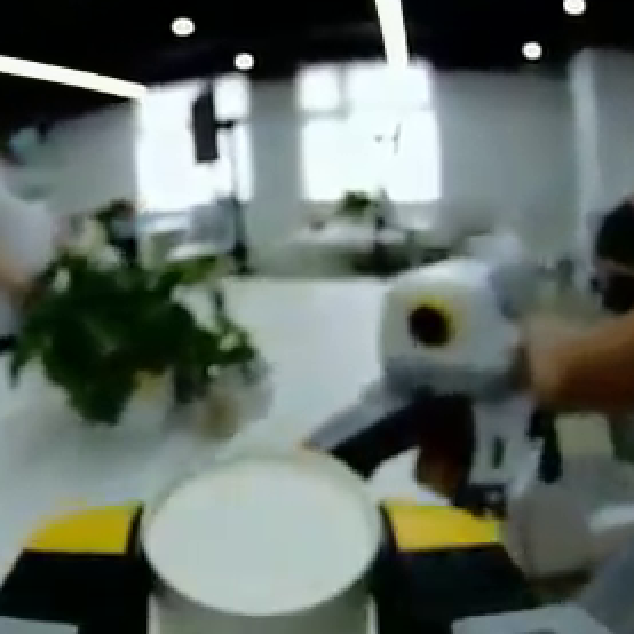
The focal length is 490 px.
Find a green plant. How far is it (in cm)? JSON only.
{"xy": [108, 326], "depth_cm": 68.2}
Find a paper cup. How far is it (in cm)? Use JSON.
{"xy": [259, 543], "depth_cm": 8.9}
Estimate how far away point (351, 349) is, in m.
1.152
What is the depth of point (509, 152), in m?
4.526
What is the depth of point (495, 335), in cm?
21.9
